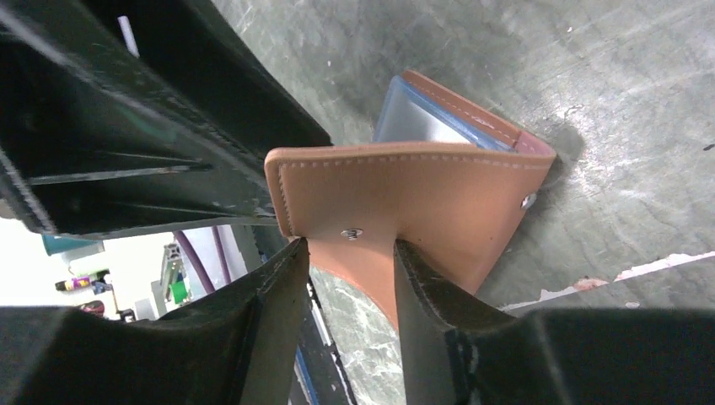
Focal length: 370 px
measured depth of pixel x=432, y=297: 0.085 m.
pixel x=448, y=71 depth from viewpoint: 0.141 m.
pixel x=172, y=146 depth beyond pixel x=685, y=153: 0.023 m.
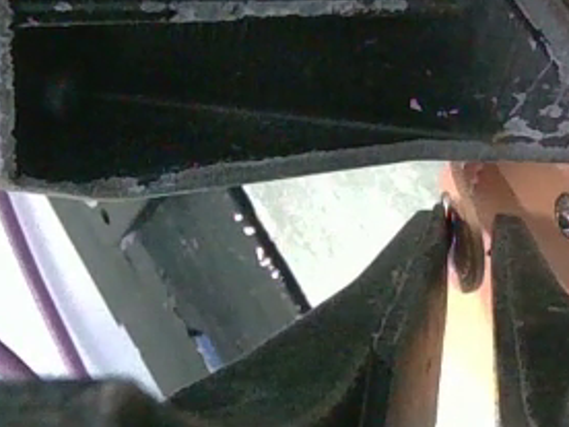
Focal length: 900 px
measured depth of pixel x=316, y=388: 0.079 m.
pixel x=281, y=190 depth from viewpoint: 0.253 m.
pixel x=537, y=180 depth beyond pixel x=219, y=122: 0.028 m.
